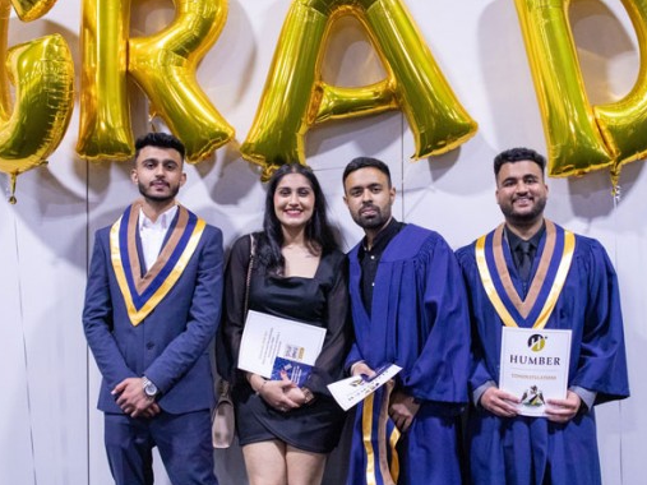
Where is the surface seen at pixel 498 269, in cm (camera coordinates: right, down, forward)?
(58, 9, 217)

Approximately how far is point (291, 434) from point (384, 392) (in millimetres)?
352

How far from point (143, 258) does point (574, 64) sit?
1.70 metres

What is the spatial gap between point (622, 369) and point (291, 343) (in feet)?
3.60

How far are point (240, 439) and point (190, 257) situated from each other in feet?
2.16

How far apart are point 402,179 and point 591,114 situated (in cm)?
74

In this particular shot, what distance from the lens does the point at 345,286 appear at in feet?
7.47

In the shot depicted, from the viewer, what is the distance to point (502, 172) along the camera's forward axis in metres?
2.19

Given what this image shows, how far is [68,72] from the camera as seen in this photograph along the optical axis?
8.03 feet

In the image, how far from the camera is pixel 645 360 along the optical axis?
8.33ft

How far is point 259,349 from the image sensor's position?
7.41ft

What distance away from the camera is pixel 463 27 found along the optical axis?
2631mm

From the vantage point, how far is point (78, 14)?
2766 millimetres

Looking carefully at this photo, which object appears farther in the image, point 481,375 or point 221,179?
point 221,179

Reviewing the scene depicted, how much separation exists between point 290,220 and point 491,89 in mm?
1004

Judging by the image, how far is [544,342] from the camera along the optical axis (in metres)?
2.08

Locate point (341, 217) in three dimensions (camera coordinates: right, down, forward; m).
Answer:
(0.07, -0.10, 2.64)

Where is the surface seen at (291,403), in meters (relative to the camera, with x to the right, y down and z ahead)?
(-0.11, 0.54, 2.19)

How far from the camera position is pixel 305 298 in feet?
7.35

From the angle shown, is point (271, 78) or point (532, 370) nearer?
point (532, 370)
